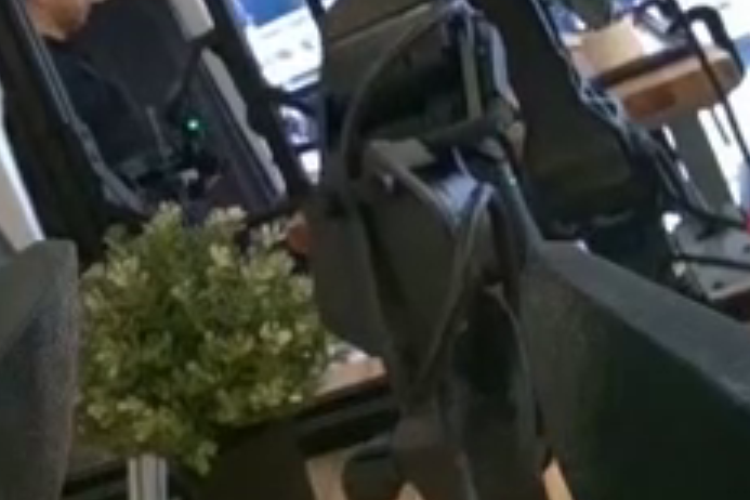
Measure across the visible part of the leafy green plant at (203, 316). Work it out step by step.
Real span ≈ 15.2 cm
Edges: (200, 472), (206, 222)
Apparent span = √((206 − 200)² + (472 − 222)²) = 250 px
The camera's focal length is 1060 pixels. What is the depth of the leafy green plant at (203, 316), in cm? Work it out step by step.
Distance = focal length × real span ÷ apparent span = 1060 × 15.2 ÷ 250 = 64.4 cm
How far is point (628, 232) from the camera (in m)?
0.696
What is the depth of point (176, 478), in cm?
78.9
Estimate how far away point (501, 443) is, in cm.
38.5
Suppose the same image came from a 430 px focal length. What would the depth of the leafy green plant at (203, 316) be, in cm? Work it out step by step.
Distance = focal length × real span ÷ apparent span = 430 × 15.2 ÷ 250 = 26.1 cm
